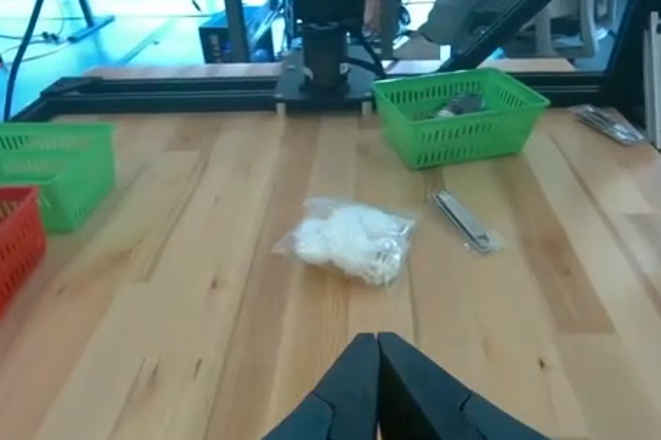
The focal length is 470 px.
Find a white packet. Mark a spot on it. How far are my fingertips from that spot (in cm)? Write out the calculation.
Where the fingertips would meet: at (383, 343), depth ≈ 11.0 cm
White packet: at (352, 237), depth ≈ 34.7 cm
Forward = object depth − fingertip depth = 34.7 − 11.0 = 23.7 cm
Right of the fingertips ≈ -0.1 cm
Down from the fingertips ≈ -3.8 cm
Distance = √(forward² + right² + down²) = √(23.7² + (-0.1)² + (-3.8)²) = 24.0 cm
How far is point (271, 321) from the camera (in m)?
0.322
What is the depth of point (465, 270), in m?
0.355
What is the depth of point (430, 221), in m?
0.404
